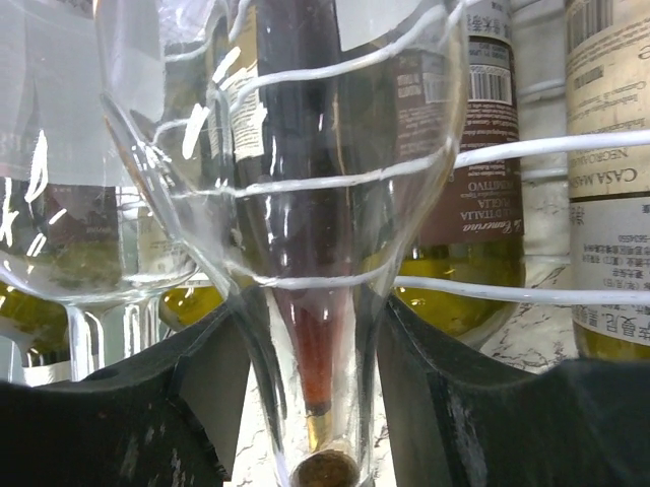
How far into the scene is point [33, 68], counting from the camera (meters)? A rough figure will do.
about 0.13m

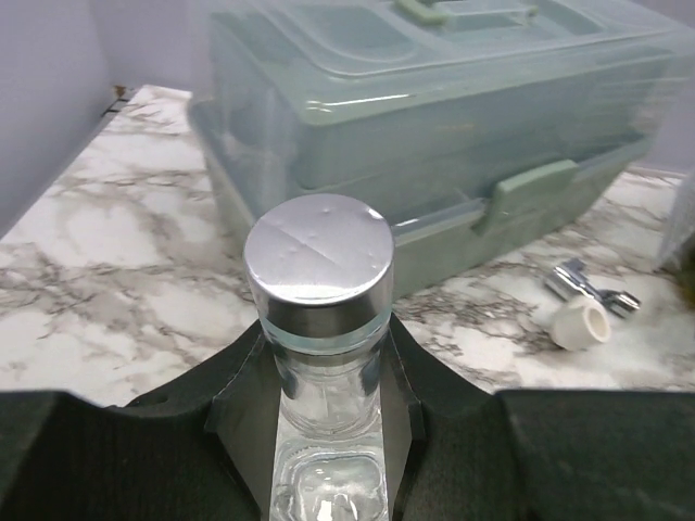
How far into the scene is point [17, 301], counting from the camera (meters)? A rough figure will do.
about 0.35m

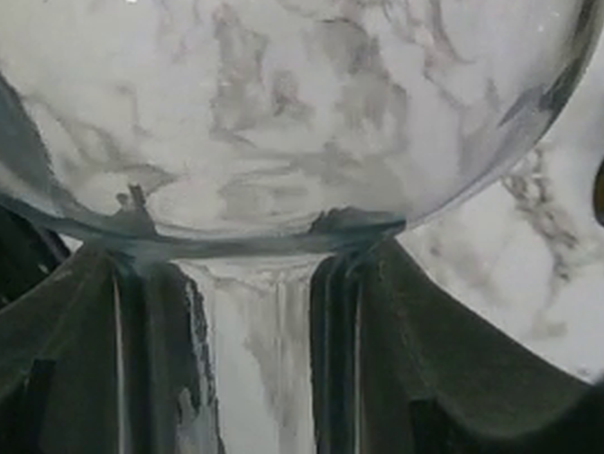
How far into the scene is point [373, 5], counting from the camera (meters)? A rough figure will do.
about 0.08m

